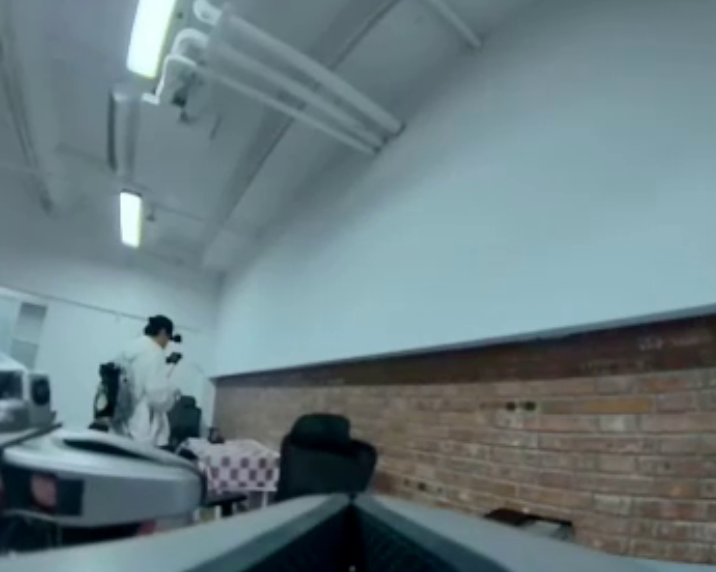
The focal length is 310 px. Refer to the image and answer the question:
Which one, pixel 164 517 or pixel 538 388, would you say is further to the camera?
pixel 538 388

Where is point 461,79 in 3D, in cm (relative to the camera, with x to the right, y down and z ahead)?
(52.4, -109.3, 148.5)

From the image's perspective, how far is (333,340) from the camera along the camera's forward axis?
5.544ft

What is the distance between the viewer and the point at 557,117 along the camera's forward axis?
986 mm

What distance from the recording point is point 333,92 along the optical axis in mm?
1609

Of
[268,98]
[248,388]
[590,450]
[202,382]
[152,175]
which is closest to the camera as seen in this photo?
[590,450]

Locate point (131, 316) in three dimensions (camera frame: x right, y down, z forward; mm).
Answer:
(-2904, 287, 3503)

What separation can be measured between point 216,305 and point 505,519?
14.037ft

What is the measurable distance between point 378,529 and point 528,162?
1257 millimetres

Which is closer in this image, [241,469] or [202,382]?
[241,469]

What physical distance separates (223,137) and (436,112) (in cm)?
171.4

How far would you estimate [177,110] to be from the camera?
1674 mm

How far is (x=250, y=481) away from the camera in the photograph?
1738 millimetres

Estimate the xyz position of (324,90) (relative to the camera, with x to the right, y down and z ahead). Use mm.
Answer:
(-194, -1168, 1752)

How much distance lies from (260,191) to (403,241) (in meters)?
1.91

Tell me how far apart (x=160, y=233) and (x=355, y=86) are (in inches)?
119.14

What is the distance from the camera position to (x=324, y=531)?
79 mm

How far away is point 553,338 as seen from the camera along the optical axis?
2.979ft

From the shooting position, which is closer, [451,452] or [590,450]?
[590,450]

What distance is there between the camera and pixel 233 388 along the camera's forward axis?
3328 mm

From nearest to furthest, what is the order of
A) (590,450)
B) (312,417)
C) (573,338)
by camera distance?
(590,450)
(573,338)
(312,417)

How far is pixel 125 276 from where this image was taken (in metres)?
3.57

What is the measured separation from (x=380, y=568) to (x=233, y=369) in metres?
3.35
